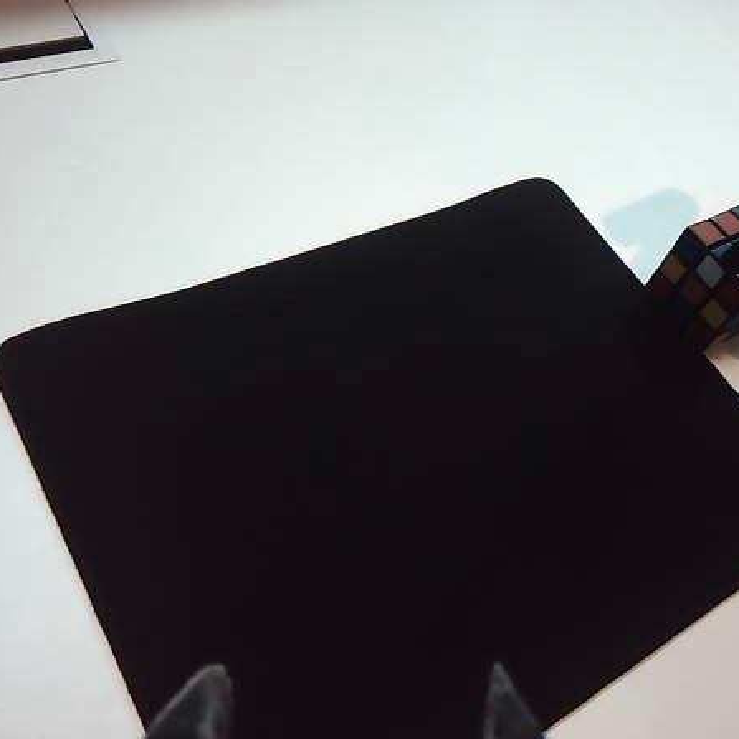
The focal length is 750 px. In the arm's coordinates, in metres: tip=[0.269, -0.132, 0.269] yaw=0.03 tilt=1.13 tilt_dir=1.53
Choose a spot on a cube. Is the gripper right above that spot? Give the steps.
Cube: at (715, 305)
Going straight down, the gripper lands: below the image
Offset right in the image ≈ 0.212 m
Offset up in the image ≈ 0.286 m
Image right, in the arm's axes = (cos(yaw), sin(yaw)) = (cos(0.03), sin(0.03)) = (1.000, 0.030)
Image up, in the arm's axes = (-sin(yaw), cos(yaw)) = (-0.030, 1.000)
Move = offset right · image right + offset up · image up = 0.212 · (1.000, 0.030) + 0.286 · (-0.030, 1.000) = (0.203, 0.292) m
New position = tip + move = (0.269, -0.132) + (0.203, 0.292) = (0.472, 0.160) m
Length of the move = √(0.203² + 0.292²) = 0.356 m
Lined up (within 0.02 m)? 0.356 ≥ 0.02, so no
